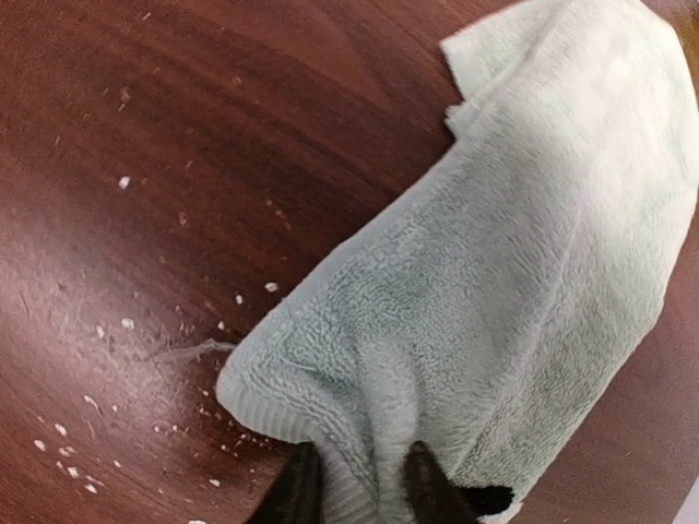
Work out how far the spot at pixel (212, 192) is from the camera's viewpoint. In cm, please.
10.1 centimeters

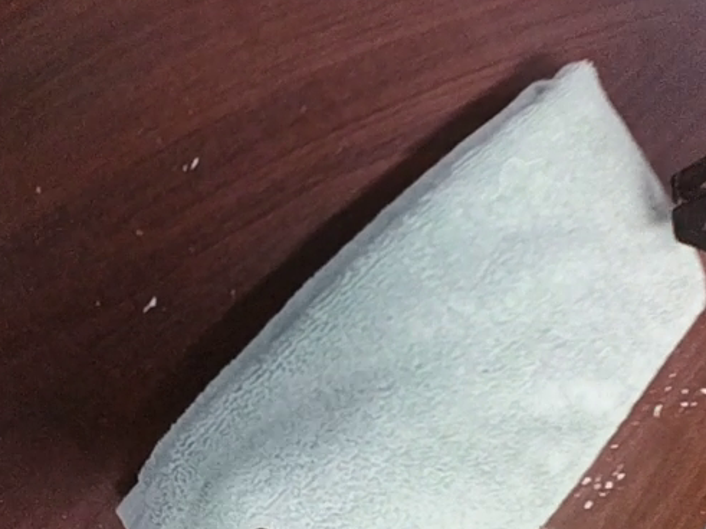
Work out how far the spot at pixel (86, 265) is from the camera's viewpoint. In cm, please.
14.1 centimeters

